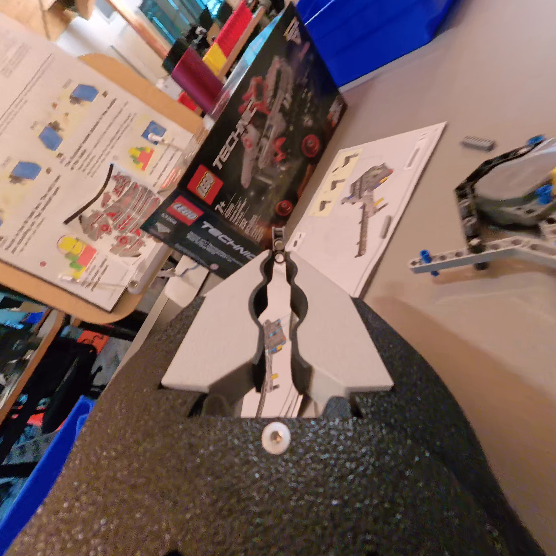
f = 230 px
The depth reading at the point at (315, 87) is 312 mm.
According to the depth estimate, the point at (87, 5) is 4323 mm from the camera.
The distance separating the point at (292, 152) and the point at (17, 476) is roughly 2507 mm.
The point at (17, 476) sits 1491 mm from the camera.
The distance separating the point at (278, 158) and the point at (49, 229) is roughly 315 mm.
